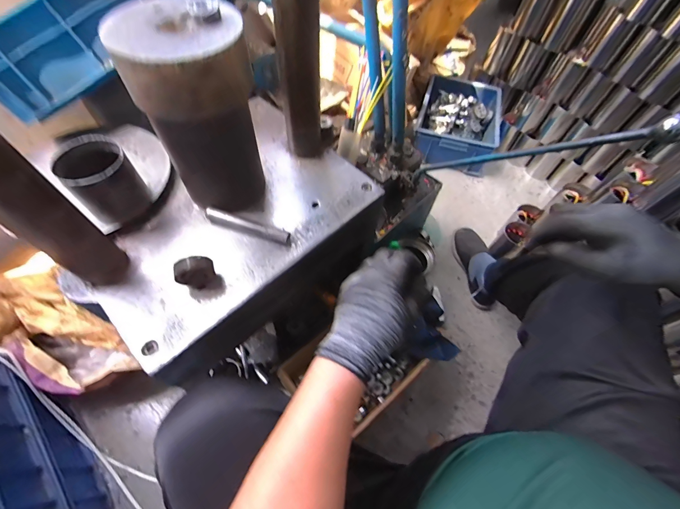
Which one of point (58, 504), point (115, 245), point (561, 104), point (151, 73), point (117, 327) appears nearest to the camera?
point (151, 73)

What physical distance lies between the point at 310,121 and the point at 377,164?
218 mm

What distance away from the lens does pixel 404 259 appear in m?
0.366

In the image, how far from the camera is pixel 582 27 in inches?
39.50

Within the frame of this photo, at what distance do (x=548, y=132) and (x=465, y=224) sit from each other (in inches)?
16.74

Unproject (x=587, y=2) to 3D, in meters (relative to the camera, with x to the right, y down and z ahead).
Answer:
(0.760, -0.774, 0.958)

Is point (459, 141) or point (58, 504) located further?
point (459, 141)

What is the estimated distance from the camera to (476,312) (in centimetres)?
91.5

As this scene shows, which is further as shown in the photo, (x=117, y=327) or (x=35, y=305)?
(x=35, y=305)

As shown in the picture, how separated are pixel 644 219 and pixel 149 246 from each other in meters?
0.646

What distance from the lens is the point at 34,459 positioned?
22.39 inches

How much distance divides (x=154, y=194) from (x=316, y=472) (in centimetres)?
47.5

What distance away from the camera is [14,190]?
30.8cm

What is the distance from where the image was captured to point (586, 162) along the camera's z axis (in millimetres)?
1027

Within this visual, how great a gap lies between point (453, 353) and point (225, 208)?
1.716 ft

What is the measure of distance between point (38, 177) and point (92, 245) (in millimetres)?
101

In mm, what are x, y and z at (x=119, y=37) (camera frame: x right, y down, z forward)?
(-225, -221, 318)

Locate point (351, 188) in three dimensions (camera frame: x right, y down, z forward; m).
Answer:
(0.021, -0.120, 0.568)

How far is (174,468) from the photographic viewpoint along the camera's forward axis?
31.5 centimetres

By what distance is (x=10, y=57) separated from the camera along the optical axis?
46.1 cm

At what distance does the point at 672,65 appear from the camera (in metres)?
0.782

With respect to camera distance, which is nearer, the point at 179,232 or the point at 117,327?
the point at 117,327

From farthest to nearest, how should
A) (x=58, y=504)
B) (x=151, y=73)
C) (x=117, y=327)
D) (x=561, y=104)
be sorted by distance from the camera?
(x=561, y=104)
(x=58, y=504)
(x=117, y=327)
(x=151, y=73)
